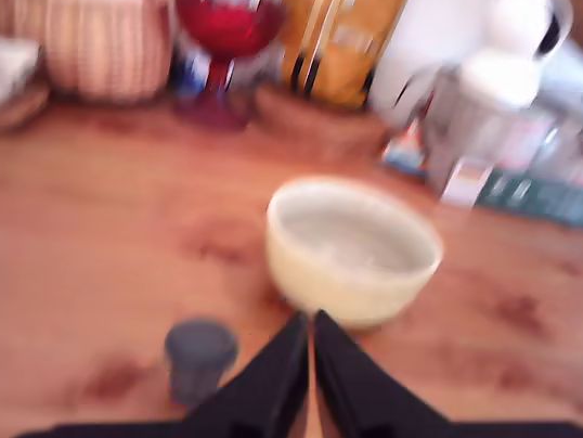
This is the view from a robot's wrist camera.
camera to the point at [503, 112] distance pls
No need to be exact. Spell it out.
=> fifty-one centimetres
depth check: the cream bowl at pixel [351, 249] vs the grey coffee capsule at pixel [201, 358], which is farther
=> the cream bowl
Say the depth of the point at [151, 429]. No need to be exact. Spell it out.
=> six centimetres
How far is the point at [251, 250] from where the picture was taken? No need to be exact. Spell it out.
=> thirty-eight centimetres
Let me know the depth of the point at [147, 243]. No need to be exact. Spell it out.
=> thirty-six centimetres
